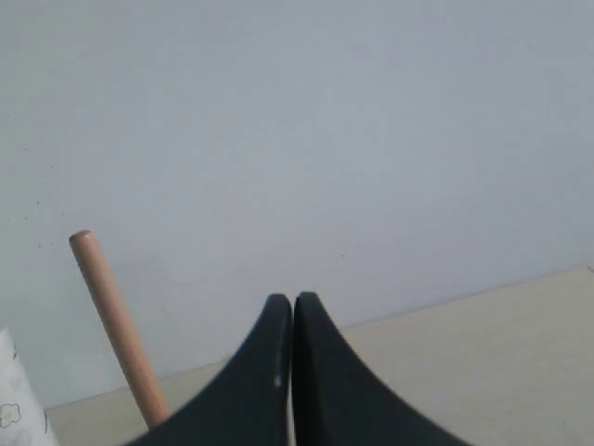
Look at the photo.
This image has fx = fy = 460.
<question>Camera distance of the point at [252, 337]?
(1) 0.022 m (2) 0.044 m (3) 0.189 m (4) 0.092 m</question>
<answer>4</answer>
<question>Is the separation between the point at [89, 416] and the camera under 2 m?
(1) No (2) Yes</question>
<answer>2</answer>
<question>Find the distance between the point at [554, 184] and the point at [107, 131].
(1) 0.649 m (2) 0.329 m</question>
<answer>1</answer>
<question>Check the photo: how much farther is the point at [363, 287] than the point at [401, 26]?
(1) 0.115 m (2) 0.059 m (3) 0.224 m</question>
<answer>1</answer>
